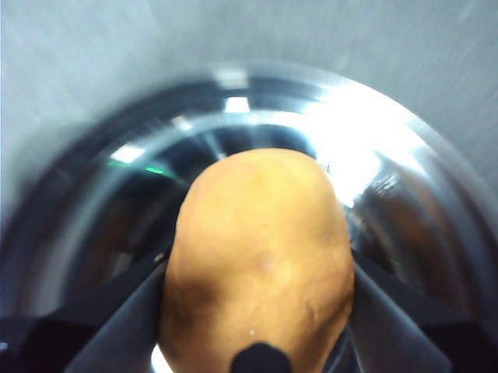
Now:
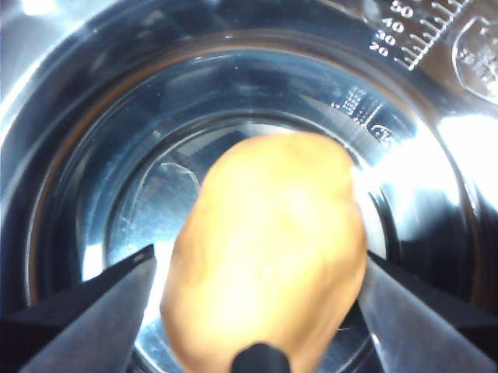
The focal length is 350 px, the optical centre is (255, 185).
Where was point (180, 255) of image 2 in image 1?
moved
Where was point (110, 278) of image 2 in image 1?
on the gripper
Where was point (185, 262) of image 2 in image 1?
moved
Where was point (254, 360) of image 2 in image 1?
on the gripper
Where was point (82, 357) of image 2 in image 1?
on the gripper
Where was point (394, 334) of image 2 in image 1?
on the gripper
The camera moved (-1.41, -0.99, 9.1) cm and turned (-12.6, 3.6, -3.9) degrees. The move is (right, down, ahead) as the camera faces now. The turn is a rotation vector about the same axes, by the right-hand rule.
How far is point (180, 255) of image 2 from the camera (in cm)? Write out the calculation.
Match in image 1: it moved, so can't triangulate
Depth by eye ≈ 10.5 cm
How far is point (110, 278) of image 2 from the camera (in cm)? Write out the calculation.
Match in image 1: it moves with the camera, so can't triangulate
Depth by eye ≈ 9.9 cm
